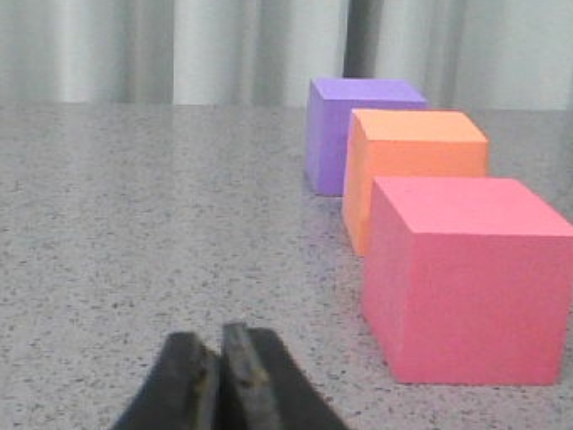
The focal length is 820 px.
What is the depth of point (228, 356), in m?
0.113
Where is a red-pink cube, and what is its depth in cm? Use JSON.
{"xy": [472, 260], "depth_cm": 28.8}
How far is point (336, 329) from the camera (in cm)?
34.1
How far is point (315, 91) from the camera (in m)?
0.509
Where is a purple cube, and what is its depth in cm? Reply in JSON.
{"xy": [334, 95], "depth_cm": 48.9}
